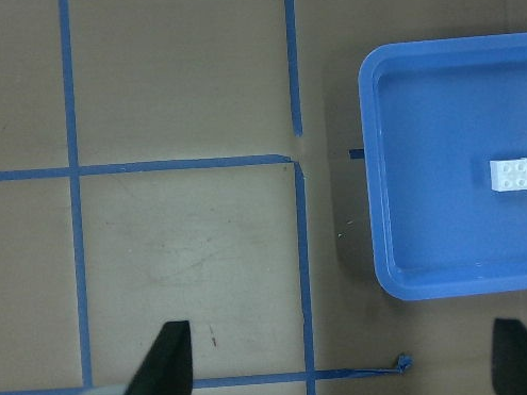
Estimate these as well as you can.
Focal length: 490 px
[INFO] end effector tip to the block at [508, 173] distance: 40.8 centimeters
